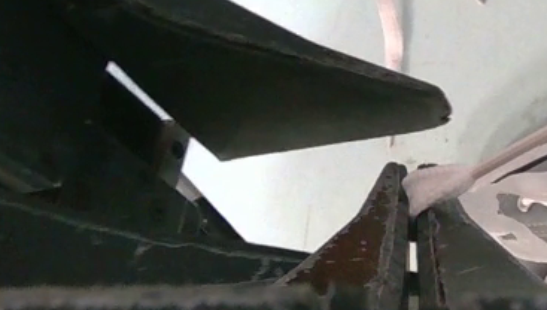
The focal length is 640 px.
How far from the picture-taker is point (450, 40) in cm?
33.9

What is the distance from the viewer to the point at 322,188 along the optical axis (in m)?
0.439

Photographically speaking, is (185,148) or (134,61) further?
(185,148)

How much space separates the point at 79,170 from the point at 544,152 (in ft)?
0.737

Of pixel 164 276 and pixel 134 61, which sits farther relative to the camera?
pixel 134 61

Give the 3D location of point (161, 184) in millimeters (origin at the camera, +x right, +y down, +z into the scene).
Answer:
(-30, 8, 191)

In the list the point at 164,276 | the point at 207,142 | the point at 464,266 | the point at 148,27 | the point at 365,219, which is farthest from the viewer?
the point at 207,142

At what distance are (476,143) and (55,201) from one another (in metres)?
0.245

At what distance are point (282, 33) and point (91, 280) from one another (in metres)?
0.076

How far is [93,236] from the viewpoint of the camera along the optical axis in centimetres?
13.3

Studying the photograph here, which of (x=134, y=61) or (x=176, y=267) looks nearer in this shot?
(x=176, y=267)

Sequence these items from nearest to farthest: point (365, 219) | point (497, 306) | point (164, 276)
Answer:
point (497, 306), point (365, 219), point (164, 276)

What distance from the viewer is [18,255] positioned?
12.7 centimetres

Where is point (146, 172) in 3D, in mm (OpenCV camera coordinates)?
(-33, 4, 186)

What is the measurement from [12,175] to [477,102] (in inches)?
9.81

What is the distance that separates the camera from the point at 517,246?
11.30 inches

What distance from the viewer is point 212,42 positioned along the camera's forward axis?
165mm

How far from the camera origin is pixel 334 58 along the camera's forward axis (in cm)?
16.8

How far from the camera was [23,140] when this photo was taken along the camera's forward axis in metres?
0.156

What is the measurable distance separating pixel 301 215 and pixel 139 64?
294 mm

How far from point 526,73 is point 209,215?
0.298m

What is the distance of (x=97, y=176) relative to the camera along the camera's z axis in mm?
173

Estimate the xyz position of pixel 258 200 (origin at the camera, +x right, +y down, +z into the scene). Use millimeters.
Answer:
(-9, 32, 487)
